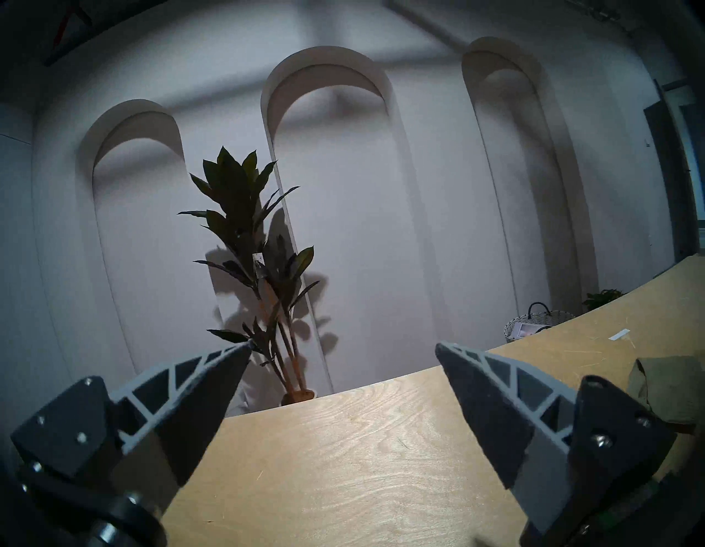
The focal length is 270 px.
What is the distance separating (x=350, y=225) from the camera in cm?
172.0

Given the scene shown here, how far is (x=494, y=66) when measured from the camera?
1.773 m

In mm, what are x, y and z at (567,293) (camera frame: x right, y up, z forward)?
(1737, -170, 1909)

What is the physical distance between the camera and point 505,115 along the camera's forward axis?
1.797m

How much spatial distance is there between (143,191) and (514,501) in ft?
6.926

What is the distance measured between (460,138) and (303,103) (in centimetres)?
102.4

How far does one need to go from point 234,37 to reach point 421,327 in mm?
2222

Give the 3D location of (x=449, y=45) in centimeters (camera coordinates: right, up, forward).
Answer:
(67.5, 150.6, 153.5)

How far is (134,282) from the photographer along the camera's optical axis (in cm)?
157.2

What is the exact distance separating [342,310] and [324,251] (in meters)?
0.404

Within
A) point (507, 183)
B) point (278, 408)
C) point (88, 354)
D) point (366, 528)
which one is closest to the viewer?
point (366, 528)

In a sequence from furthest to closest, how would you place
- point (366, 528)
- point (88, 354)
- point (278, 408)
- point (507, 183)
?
point (507, 183), point (88, 354), point (278, 408), point (366, 528)

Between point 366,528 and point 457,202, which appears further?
point 457,202

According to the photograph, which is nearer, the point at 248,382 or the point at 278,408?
the point at 278,408

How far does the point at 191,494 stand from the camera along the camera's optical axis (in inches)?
9.23

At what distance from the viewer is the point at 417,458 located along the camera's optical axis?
0.786 feet

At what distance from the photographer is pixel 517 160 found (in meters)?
1.819

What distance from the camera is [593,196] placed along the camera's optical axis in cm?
169.5

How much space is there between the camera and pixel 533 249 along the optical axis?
6.101 feet

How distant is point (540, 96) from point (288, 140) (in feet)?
6.505

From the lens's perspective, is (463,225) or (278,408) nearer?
(278,408)

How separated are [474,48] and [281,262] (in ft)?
6.690

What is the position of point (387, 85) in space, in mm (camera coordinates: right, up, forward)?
(245, 1165, 1570)
